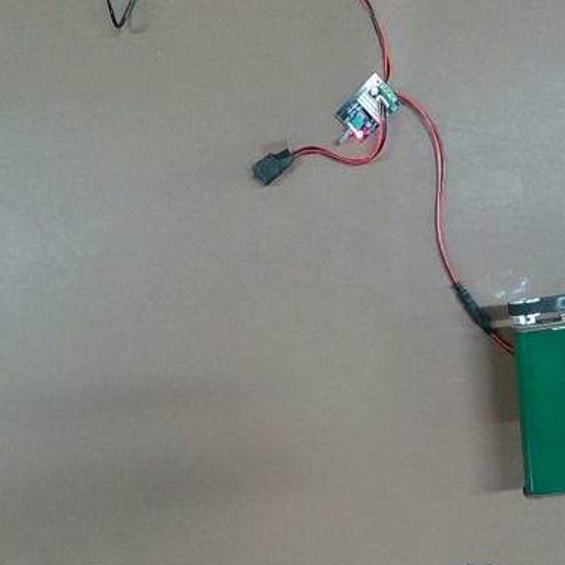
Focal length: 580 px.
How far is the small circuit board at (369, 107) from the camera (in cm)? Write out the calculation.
Physical size ≈ 6.3 cm
Opposite edges: (338, 139), (389, 88)
Size in the image = √((389 - 338)² + (139 - 88)²) = 72 px
Distance = focal length × physical size / size in the image = 580 × 6.3 / 72 = 50.8 cm
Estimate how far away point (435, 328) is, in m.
0.566
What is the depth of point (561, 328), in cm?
49.5
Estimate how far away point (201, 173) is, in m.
0.540
